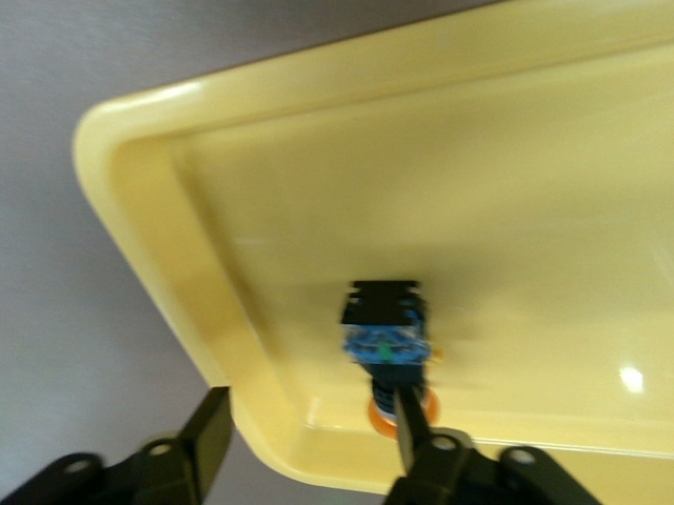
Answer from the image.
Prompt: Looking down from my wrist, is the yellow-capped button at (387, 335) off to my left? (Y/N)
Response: N

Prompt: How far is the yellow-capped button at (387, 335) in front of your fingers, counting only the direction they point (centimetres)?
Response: approximately 1.3 centimetres

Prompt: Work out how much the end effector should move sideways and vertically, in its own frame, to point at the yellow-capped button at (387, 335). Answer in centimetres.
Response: 3.1 centimetres right and 2.4 centimetres up

